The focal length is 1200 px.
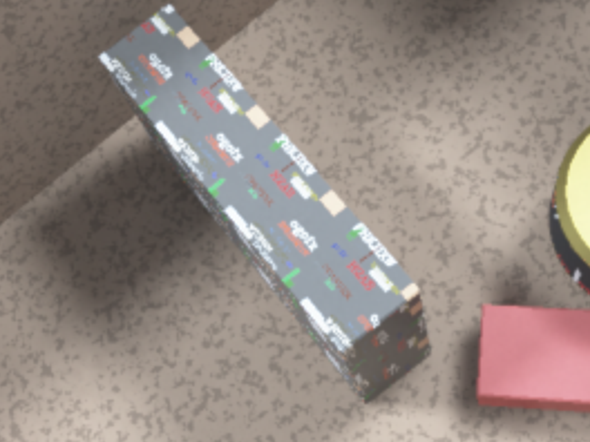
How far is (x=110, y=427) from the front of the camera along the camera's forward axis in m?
0.554

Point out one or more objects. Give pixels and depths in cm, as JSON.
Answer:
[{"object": "box", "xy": [273, 204], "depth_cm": 47.4}, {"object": "block", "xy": [562, 360], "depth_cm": 50.4}]

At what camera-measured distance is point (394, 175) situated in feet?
1.867

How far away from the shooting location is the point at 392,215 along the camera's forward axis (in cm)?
56.3

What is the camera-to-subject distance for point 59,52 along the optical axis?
0.529 metres

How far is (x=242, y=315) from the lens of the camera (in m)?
0.560
